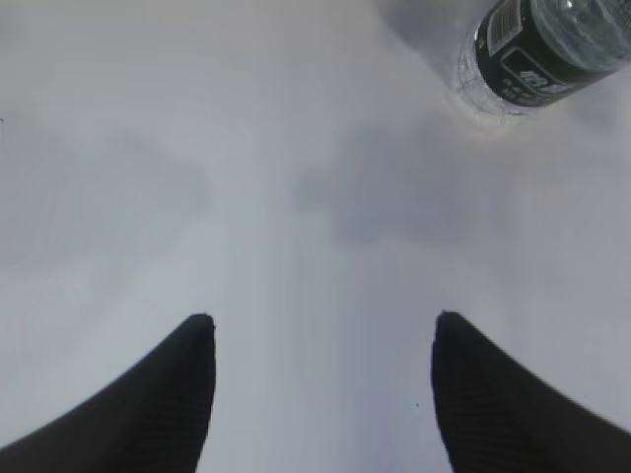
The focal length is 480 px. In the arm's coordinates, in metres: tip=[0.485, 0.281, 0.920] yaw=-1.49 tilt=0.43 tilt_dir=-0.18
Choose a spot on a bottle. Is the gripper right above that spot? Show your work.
Bottle: pixel (533, 51)
Where the gripper would land: (288, 290)
Gap right in the picture ≈ 0.098 m
Gap up in the picture ≈ 0.108 m
Picture right, in the arm's axes = (cos(yaw), sin(yaw)) = (cos(-1.49), sin(-1.49)) = (0.081, -0.997)
Picture up, in the arm's axes = (-sin(yaw), cos(yaw)) = (0.997, 0.081)
Move = gap right × picture right + gap up × picture up = 0.098 × (0.081, -0.997) + 0.108 × (0.997, 0.081) = (0.116, -0.089) m
New position = tip + move = (0.485, 0.281) + (0.116, -0.089) = (0.601, 0.192) m
Distance to move = √(0.116² + (-0.089)²) = 0.146 m
Lined up (within 0.02 m)? 0.146 ≥ 0.02, so no
